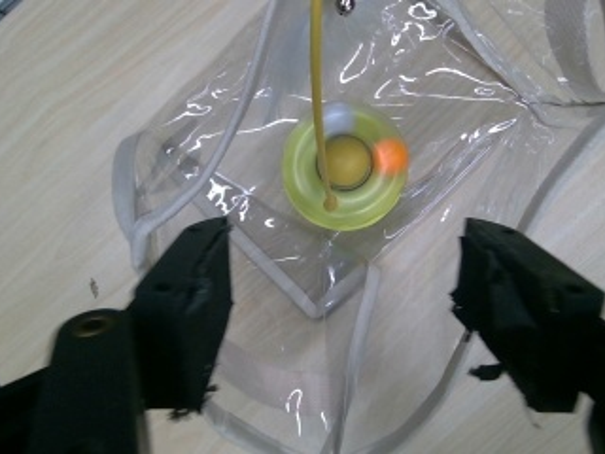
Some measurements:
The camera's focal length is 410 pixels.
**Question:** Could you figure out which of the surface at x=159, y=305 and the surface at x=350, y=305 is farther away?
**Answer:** the surface at x=350, y=305

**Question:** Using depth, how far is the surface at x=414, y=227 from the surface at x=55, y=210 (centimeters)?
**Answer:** around 29.1 centimeters

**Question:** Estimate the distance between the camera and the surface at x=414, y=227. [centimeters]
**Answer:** around 32.4 centimeters

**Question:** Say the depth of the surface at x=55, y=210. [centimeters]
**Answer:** around 33.7 centimeters

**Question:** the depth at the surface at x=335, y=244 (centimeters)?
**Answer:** around 32.5 centimeters

